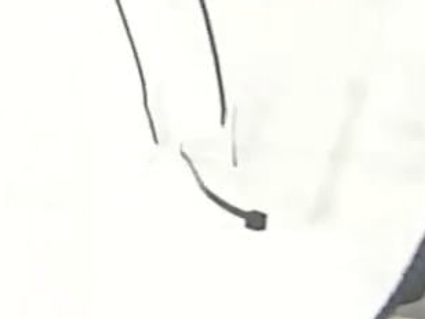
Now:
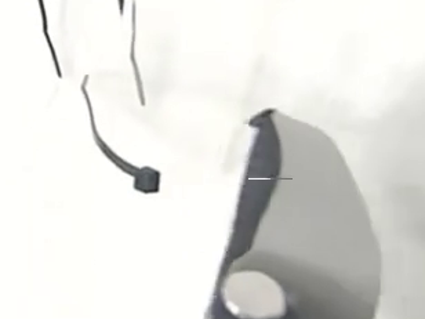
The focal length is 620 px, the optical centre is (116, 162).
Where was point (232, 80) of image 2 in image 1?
[320, 144]
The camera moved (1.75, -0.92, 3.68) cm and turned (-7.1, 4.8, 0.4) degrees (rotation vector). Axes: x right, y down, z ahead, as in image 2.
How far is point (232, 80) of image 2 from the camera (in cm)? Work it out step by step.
Same point in image 1: (320, 144)
Lens distortion: small
Without the rotation = (320, 144) rotated by (7.1, -4.8, -0.4) degrees = (265, 67)
Disparity in x = 265 − 232 = 33 px
Pixels from centre = 265 − 116 = 149 px
Depth = (focal length × move right − pixels from centre × move ahead) / disparity = (620 × 1.75 − 149 × 3.68) / 33 = (1085 − 548.32) / 33 = 536.68 / 33 = 16.3 cm
